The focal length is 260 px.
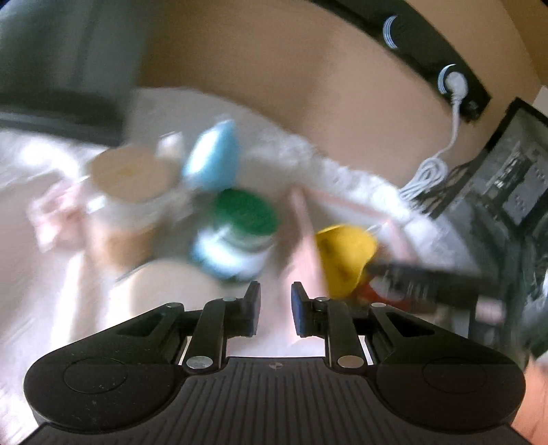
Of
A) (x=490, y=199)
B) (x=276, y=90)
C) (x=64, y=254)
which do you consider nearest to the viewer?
(x=64, y=254)

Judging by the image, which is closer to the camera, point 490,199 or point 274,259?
point 274,259

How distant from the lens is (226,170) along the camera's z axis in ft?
0.775

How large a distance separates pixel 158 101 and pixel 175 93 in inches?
0.90

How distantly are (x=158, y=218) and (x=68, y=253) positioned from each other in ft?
0.390

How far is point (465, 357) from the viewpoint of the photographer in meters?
0.050

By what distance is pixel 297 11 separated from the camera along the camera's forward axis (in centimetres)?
24.3

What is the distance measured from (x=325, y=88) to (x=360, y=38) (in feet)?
0.318

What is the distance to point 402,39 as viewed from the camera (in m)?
0.257

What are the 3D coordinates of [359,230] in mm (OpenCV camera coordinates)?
(98, 6, 285)

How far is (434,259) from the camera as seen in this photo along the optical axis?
0.380 m

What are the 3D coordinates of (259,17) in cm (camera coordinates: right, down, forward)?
(-1.9, -26.4, 24.5)

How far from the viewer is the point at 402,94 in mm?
342

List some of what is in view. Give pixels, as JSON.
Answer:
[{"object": "dark framed panel", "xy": [507, 178]}]

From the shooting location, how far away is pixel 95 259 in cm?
19.7

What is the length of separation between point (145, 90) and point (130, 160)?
0.126 m

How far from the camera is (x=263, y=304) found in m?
0.270

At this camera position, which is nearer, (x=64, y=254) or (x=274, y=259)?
(x=64, y=254)
